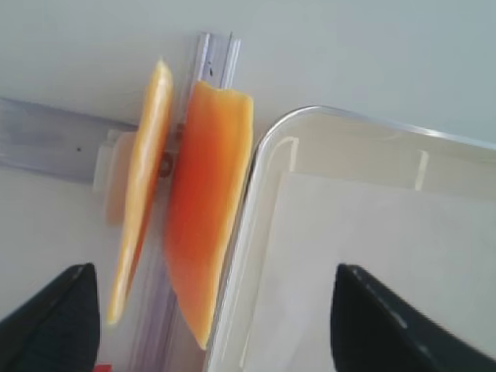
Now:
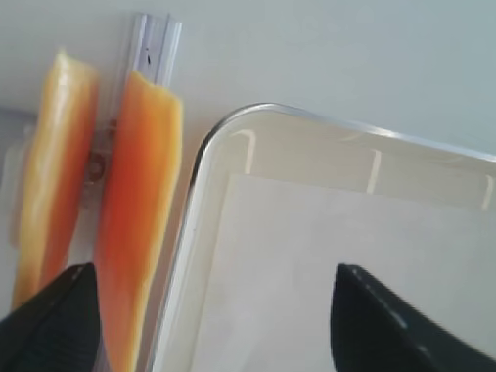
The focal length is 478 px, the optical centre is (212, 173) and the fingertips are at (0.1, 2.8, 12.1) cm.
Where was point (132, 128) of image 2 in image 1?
[200, 128]
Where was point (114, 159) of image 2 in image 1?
[182, 156]
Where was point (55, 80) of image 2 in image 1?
[156, 81]
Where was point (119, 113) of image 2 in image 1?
[186, 117]
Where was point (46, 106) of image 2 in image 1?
[148, 102]
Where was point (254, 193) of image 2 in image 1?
[303, 189]
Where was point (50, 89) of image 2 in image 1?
[152, 88]
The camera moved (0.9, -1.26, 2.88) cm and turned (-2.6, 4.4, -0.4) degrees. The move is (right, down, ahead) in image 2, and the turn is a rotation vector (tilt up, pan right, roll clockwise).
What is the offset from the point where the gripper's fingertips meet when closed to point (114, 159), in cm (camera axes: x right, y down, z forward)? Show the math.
In image 1: (182, 156)
Lens distortion: small
Corrected for the turn = (182, 156) rotated by (2.6, -4.4, 0.4) degrees = (145, 134)
Parallax in x = 145 - 114 = 31 px
Pixels from centre = 145 - 212 = -67 px
Depth = (focal length * move right - pixels from centre * move ahead) / parallax = (478 * 0.9 - (-67) * 2.88) / 31 = (430.2 - (-192.96)) / 31 = 623.16 / 31 = 20.1 cm
Right of the camera = (x - centre x) * depth / focal length = (114 - 212) * 20.1 / 478 = -4.1 cm
Down from the camera = (y - centre y) * depth / focal length = (159 - 173) * 20.1 / 478 = -0.6 cm
Offset = (right, down, depth) - fingertips = (-4.1, -0.6, 20.1) - (0.1, 2.8, 12.1) = (-4.2, -3.4, 8.0) cm
Between the fingers? no
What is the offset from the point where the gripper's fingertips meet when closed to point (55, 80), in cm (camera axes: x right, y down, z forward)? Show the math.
In image 1: (156, 81)
Lens distortion: small
Corrected for the turn = (156, 81) rotated by (2.6, -4.4, 0.4) degrees = (118, 56)
Parallax in x = 118 - 55 = 63 px
Pixels from centre = 118 - 212 = -94 px
Depth = (focal length * move right - pixels from centre * move ahead) / parallax = (478 * 0.9 - (-94) * 2.88) / 63 = (430.2 - (-270.72)) / 63 = 700.92 / 63 = 11.1 cm
Right of the camera = (x - centre x) * depth / focal length = (55 - 212) * 11.1 / 478 = -3.6 cm
Down from the camera = (y - centre y) * depth / focal length = (80 - 173) * 11.1 / 478 = -2.2 cm
Offset = (right, down, depth) - fingertips = (-3.6, -2.2, 11.1) - (0.1, 2.8, 12.1) = (-3.7, -5.0, -1.0) cm
Between the fingers? no
